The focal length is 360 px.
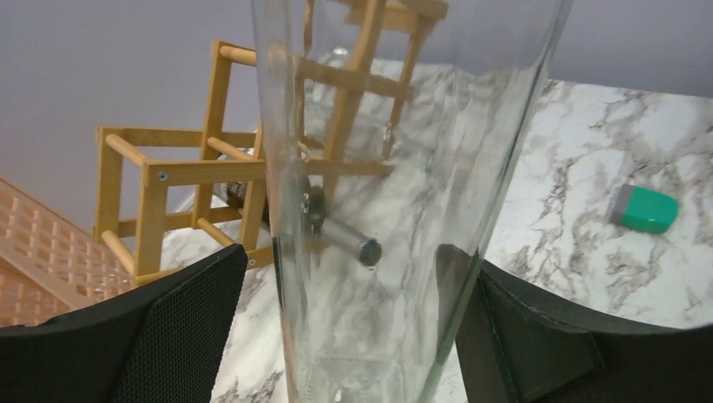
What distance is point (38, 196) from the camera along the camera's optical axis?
0.480 metres

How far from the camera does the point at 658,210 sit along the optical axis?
14.58 inches

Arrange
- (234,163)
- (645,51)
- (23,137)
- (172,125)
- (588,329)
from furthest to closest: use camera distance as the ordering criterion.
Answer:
1. (172,125)
2. (645,51)
3. (23,137)
4. (234,163)
5. (588,329)

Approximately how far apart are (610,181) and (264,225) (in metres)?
0.412

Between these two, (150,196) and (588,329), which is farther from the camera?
(150,196)

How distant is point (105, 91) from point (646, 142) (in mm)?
716

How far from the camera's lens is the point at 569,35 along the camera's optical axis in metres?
0.537

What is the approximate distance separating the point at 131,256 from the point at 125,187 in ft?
0.914

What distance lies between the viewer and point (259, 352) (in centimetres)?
42.4

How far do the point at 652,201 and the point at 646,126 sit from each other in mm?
141

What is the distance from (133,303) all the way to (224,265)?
4.1cm

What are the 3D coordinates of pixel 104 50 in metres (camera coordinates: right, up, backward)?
(-0.344, 0.210, -0.486)

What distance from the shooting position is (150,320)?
8.0 cm

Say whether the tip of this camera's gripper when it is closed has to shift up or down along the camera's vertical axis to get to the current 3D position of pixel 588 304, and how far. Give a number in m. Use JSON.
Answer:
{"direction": "down", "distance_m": 0.078}

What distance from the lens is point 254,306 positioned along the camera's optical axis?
465mm

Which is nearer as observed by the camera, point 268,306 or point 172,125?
point 268,306

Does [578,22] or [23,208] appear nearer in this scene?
[23,208]

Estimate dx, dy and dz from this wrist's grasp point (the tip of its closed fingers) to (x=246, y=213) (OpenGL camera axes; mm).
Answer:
(-111, 11, -232)

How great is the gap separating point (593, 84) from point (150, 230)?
25.16 inches

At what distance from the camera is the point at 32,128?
452mm

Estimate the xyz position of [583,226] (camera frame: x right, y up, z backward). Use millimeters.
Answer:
(251, -23, -405)

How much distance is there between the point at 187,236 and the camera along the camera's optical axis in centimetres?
58.0

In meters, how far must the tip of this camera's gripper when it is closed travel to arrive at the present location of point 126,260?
0.286

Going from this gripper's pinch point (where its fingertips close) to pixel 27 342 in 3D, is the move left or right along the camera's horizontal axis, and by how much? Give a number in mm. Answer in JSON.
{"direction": "left", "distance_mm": 40}

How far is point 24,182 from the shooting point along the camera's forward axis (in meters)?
0.464

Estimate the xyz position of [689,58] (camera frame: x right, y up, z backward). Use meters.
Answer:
(0.439, 0.197, -0.481)

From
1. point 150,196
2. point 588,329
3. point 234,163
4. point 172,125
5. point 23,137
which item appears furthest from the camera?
point 172,125
